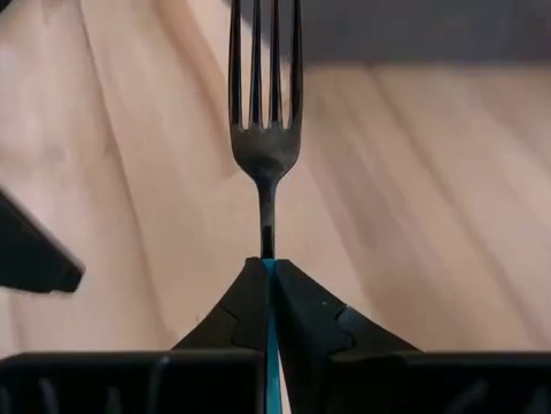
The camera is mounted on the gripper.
Prompt: I'd like the distance from the camera to the blue-handled fork at (264, 137).
1. 13.5 in
2. 4.3 in
3. 7.6 in
Response: 2.

Prompt: I'd like the distance from the camera to the surface at (324, 350).
1. 4.8 in
2. 2.5 in
3. 1.4 in
4. 0.7 in
Response: 2.

Prompt: I'd like the distance from the camera to the surface at (511, 128).
1. 9.3 in
2. 6.3 in
Response: 2.

